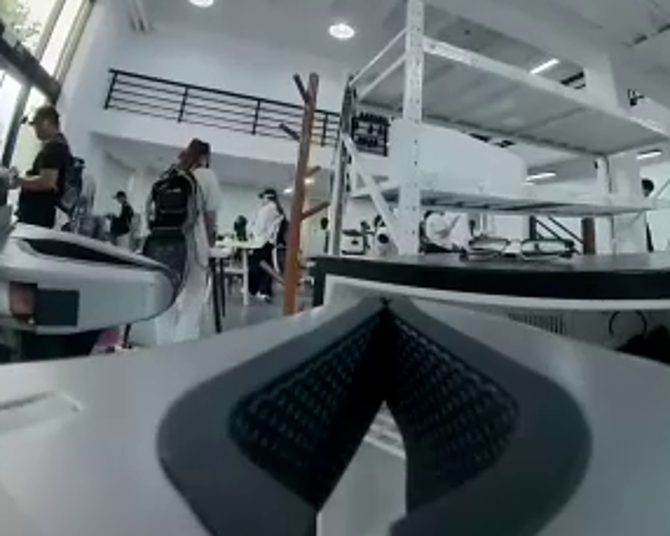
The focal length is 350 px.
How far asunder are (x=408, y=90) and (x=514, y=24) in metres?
1.576

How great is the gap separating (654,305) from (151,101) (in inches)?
294.84

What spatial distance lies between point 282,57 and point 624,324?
7.008 meters

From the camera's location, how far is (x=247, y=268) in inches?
188.14

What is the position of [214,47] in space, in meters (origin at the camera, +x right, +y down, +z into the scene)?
(-2.562, -4.076, 5.942)

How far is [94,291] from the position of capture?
173 mm

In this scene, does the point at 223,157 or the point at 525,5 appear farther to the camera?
the point at 223,157

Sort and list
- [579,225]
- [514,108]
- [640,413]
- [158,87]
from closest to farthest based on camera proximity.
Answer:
[640,413] < [514,108] < [579,225] < [158,87]

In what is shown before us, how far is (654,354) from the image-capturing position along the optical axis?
0.323 meters

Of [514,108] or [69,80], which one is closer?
[514,108]

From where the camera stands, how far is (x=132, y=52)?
18.630 feet

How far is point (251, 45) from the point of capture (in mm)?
5864

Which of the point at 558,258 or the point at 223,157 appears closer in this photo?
the point at 558,258

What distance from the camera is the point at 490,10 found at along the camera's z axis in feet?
5.149

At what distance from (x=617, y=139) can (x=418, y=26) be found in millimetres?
1567

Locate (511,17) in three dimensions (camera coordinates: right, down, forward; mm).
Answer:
(1088, -1477, 1603)

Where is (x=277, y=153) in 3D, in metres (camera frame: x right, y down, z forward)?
(-1.106, -2.042, 6.330)

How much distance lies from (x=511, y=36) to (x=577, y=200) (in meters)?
1.481

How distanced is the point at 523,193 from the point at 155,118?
6.901m

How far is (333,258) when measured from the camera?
0.438 meters

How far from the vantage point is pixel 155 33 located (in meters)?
5.697

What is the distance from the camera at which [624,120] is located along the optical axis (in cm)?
125.9

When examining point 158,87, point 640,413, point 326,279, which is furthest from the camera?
point 158,87
